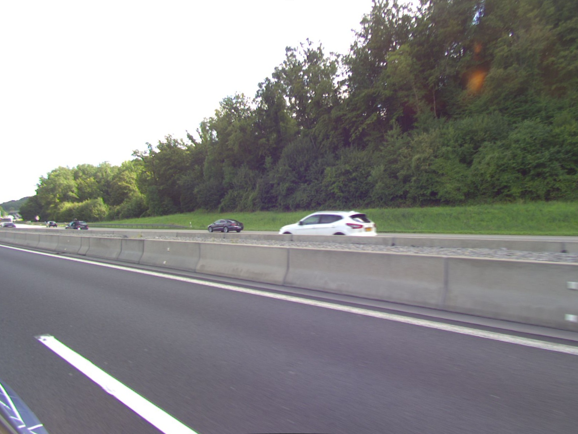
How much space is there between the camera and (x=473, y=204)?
3907cm

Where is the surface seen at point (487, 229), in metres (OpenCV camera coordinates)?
(15.65, 0.92, 28.23)

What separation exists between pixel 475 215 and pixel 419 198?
12.0 m

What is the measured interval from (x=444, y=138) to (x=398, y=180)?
23.5ft

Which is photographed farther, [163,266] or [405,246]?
[163,266]

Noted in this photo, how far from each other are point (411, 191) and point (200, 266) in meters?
37.0

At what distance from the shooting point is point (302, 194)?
5428 cm

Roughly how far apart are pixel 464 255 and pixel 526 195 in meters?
36.0

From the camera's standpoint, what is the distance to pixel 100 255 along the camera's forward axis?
15199mm

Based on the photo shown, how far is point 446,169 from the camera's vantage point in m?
39.9

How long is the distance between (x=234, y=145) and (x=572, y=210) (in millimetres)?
59703

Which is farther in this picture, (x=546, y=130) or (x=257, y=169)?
(x=257, y=169)

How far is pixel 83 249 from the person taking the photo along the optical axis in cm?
1706

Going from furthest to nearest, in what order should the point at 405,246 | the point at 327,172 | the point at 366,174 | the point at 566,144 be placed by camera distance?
the point at 327,172 → the point at 366,174 → the point at 566,144 → the point at 405,246

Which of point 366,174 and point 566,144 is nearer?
point 566,144

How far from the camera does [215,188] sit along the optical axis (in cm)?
7275

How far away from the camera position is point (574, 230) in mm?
24712

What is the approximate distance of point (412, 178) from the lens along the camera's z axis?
141 feet

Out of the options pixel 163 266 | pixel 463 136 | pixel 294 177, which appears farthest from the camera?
pixel 294 177

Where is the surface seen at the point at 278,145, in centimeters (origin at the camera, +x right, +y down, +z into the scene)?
(-217, -1447, 7536)

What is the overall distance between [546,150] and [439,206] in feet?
37.3

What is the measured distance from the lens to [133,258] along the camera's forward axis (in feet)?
43.1

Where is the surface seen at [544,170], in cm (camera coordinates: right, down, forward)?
(2462, -439, 3452)
